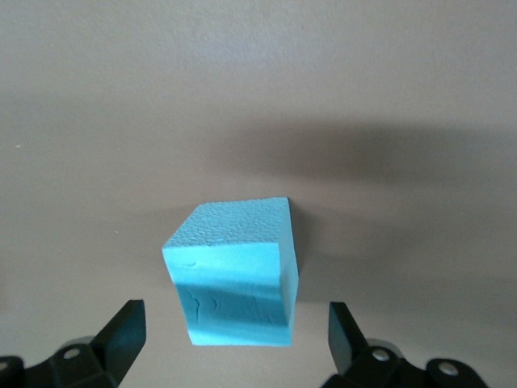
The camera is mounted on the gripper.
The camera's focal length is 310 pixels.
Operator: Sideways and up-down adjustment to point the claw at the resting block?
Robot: 5 millimeters to the left; 27 millimeters up.
